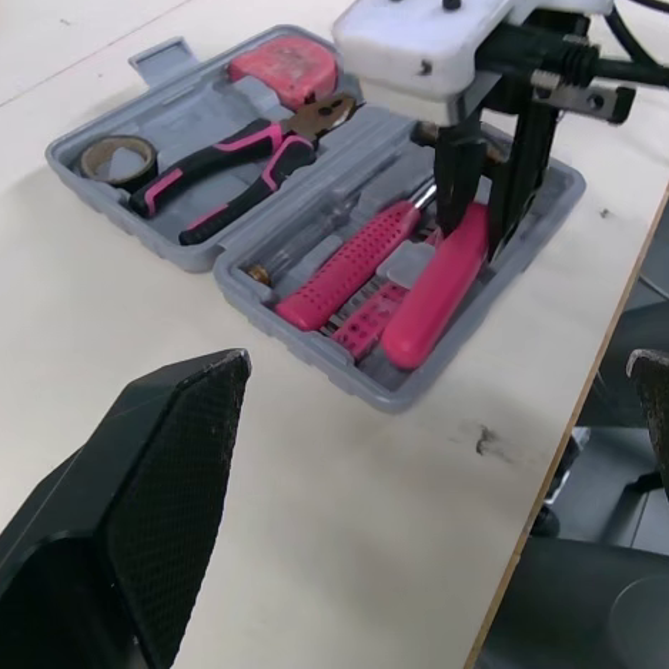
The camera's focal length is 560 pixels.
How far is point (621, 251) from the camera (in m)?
0.330
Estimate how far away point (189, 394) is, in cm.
7.4
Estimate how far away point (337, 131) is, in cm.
34.1
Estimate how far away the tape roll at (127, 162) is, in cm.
31.8
